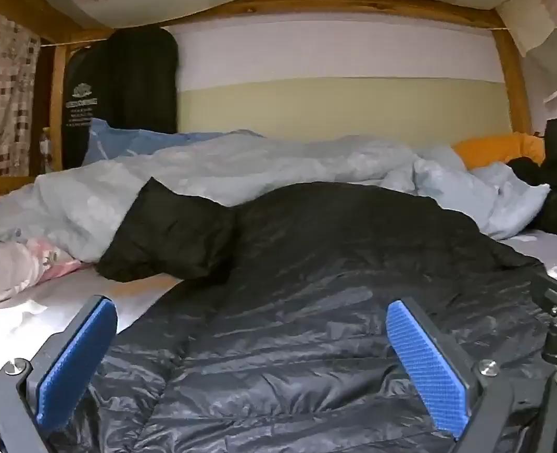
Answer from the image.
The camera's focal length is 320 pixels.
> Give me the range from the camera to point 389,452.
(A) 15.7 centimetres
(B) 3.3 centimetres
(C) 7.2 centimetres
(A)
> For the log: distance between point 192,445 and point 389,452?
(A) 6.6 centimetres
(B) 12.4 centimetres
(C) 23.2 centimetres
(B)
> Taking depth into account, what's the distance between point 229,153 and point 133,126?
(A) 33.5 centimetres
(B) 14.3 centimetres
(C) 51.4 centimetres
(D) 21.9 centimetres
(C)
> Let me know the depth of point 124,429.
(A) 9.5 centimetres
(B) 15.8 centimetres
(B)
